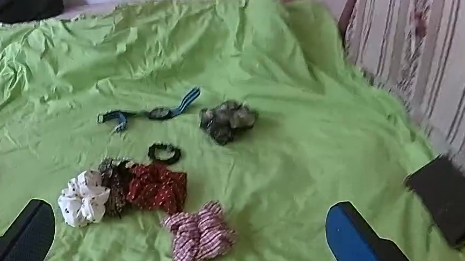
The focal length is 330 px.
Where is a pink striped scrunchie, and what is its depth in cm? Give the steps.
Pixel: (199, 234)
Edge pixels: (171, 245), (229, 226)
Apparent size = sqrt((229 - 171)^2 + (245 - 226)^2) = 61 px
Real size ≈ 6.7 cm
Distance = focal length * real size / apparent size = 330 * 6.7 / 61 = 36.2 cm
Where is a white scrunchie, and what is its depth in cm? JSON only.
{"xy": [83, 199], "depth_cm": 39.1}
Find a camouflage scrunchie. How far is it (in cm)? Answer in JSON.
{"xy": [227, 120], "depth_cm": 51.0}
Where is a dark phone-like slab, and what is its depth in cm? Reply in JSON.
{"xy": [450, 199], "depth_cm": 31.3}
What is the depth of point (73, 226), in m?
0.397
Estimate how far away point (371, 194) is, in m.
0.382
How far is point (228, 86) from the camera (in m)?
0.664
